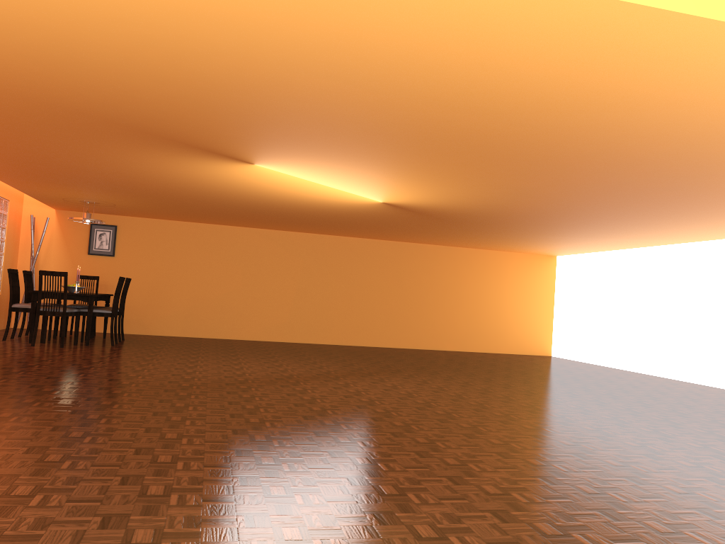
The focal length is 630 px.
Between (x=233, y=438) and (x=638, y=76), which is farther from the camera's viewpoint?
(x=233, y=438)

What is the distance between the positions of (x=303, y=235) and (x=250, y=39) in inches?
288

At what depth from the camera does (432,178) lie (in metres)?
5.00

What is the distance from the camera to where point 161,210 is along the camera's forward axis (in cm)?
818

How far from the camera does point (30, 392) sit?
390 cm

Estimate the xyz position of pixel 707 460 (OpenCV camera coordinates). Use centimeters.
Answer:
(180, 98, 328)

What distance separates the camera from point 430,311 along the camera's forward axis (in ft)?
33.6

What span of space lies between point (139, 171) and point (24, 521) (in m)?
4.17

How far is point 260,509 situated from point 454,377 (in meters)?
4.55

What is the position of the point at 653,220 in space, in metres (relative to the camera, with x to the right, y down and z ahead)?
(2.92, -0.52, 6.30)

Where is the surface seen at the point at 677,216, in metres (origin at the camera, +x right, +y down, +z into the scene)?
(2.99, -0.53, 5.95)

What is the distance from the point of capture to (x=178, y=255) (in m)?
9.35

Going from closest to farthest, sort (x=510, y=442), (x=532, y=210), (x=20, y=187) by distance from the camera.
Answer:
(x=510, y=442)
(x=532, y=210)
(x=20, y=187)

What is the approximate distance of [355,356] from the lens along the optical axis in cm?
801

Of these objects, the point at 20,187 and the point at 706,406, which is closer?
the point at 706,406

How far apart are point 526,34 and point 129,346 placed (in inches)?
247

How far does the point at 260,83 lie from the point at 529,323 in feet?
27.9

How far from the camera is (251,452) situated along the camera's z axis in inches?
109

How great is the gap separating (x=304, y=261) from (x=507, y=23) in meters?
7.73

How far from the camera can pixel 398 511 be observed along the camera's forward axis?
212 centimetres

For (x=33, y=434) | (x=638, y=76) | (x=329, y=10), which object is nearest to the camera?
(x=329, y=10)

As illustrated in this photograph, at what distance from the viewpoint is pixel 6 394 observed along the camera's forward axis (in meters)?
3.75

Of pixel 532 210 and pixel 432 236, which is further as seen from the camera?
pixel 432 236
